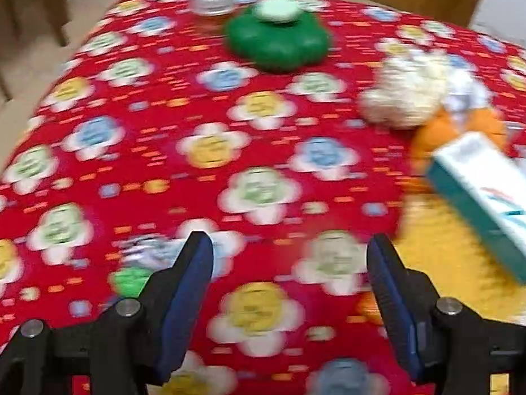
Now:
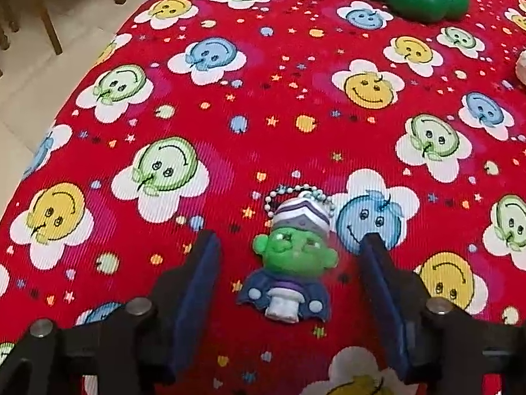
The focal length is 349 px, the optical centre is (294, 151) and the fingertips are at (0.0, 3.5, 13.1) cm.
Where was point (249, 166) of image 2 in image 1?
[113, 222]
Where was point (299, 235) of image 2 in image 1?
[140, 272]
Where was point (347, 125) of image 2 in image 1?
[189, 184]
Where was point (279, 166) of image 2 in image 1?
[134, 221]
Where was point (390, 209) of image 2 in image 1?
[215, 250]
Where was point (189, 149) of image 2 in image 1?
[76, 211]
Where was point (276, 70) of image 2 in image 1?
[140, 142]
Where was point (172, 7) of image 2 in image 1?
[72, 87]
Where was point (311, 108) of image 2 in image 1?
[162, 172]
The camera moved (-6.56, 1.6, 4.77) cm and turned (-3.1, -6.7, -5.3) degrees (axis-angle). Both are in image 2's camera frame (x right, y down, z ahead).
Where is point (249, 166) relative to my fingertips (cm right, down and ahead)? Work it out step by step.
Same point in image 1: (113, 222)
Lens distortion: too large to triangulate
Depth by eye ≈ 14.2 cm
Right of the camera = (x - centre x) · depth / focal length = (249 - 294) · 14.2 / 349 = -1.8 cm
Down from the camera = (y - centre y) · depth / focal length = (166 - 151) · 14.2 / 349 = 0.6 cm
Offset = (right, down, depth) - fingertips = (-1.8, 0.6, 14.2) - (0.0, 3.5, 13.1) = (-1.8, -2.9, 1.1) cm
Would the fingertips close on that exact spot? no
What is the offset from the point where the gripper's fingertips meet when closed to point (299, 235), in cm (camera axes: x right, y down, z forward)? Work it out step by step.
Same point in image 1: (140, 272)
Lens distortion: too large to triangulate
Depth by eye ≈ 11.2 cm
Right of the camera = (x - centre x) · depth / focal length = (299 - 294) · 11.2 / 349 = 0.2 cm
Down from the camera = (y - centre y) · depth / focal length = (235 - 151) · 11.2 / 349 = 2.7 cm
Offset = (right, down, depth) - fingertips = (0.2, 2.7, 11.2) - (0.0, 3.5, 13.1) = (0.2, -0.8, -1.9) cm
Would the fingertips close on that exact spot? maybe
